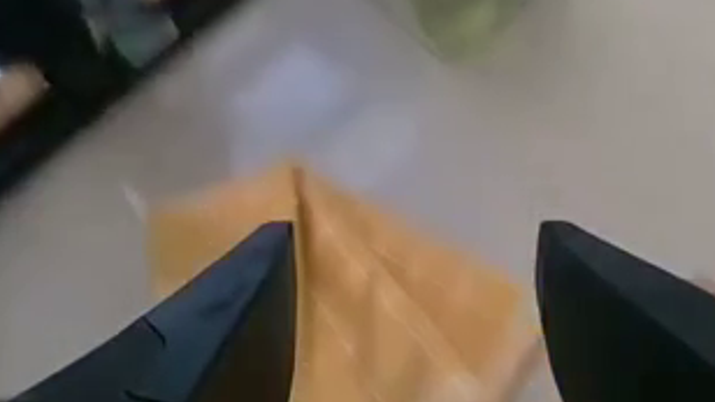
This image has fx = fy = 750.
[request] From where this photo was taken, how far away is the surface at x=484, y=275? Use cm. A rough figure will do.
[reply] 42 cm.
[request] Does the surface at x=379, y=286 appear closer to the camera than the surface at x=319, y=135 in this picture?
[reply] Yes.
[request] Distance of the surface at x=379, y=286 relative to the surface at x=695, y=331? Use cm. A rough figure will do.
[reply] 34 cm.
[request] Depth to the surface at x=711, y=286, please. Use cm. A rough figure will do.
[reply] 38 cm.
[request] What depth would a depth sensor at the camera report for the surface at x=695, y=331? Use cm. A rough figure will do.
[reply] 7 cm.
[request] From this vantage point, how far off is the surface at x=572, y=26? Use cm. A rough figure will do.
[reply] 50 cm.
